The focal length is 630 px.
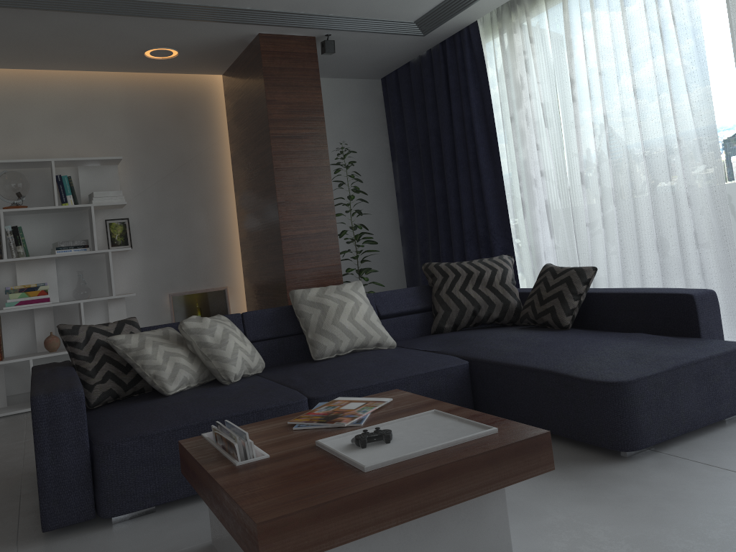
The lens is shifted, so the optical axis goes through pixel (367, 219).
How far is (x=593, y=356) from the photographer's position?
266 centimetres

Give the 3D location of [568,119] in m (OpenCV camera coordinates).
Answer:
(1.37, -0.68, 4.34)

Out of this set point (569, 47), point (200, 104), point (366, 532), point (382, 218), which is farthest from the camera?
point (382, 218)

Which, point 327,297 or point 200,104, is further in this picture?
point 200,104

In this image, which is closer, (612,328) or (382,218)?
(612,328)

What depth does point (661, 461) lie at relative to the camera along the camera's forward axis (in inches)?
89.2

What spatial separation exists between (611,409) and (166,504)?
1.70 meters

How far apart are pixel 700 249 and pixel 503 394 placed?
1.54m

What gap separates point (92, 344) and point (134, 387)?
27 cm

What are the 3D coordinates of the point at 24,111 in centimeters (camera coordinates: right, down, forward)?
(-269, -85, 496)

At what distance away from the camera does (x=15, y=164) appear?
473 centimetres

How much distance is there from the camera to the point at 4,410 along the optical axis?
454 cm

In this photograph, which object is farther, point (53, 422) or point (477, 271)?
point (477, 271)

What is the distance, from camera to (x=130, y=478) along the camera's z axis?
2.26 meters

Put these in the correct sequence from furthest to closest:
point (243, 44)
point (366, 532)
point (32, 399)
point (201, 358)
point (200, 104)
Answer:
1. point (200, 104)
2. point (243, 44)
3. point (201, 358)
4. point (32, 399)
5. point (366, 532)

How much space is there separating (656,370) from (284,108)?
320cm

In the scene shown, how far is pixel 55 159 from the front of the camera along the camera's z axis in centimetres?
475

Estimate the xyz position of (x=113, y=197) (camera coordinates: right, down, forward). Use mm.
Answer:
(-1988, -172, 4966)

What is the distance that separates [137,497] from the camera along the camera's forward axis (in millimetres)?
2267

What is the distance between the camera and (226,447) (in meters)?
1.82

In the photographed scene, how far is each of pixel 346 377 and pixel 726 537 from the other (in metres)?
1.57

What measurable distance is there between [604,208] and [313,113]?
2.20 meters

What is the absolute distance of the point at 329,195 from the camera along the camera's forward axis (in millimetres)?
4820
